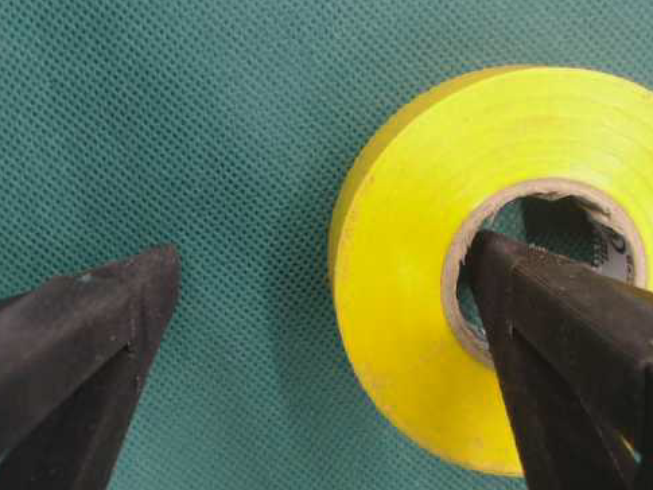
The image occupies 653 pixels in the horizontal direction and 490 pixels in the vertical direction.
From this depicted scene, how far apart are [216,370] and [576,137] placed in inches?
3.15

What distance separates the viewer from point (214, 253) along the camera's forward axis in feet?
0.530

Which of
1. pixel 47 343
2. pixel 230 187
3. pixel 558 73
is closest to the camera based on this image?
pixel 47 343

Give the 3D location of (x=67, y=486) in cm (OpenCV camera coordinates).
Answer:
(-3.8, 3.6, 12.6)

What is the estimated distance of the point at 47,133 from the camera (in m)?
0.153

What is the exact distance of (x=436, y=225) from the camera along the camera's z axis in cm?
13.9

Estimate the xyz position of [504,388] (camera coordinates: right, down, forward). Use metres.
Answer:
(0.030, 0.024, 0.145)

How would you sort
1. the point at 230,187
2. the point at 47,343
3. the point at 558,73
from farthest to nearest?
the point at 230,187
the point at 558,73
the point at 47,343

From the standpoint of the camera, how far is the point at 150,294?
0.141 m

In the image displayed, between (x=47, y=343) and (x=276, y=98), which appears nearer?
(x=47, y=343)

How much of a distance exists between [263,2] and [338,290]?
0.053 meters

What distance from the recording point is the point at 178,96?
0.502 ft

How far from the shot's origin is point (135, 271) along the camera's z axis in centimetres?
14.1

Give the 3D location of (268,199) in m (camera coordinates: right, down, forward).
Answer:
(-0.011, -0.008, 0.160)

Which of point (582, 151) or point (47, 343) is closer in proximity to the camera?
point (47, 343)

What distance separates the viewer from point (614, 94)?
0.138 m

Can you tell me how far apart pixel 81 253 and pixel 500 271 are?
0.250 ft

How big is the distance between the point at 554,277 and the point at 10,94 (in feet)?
0.322

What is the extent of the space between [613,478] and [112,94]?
0.103 metres

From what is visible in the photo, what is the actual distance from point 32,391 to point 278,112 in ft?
0.249

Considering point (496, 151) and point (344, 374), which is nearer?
point (496, 151)

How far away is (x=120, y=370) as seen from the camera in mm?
134

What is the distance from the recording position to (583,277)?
12.9 centimetres
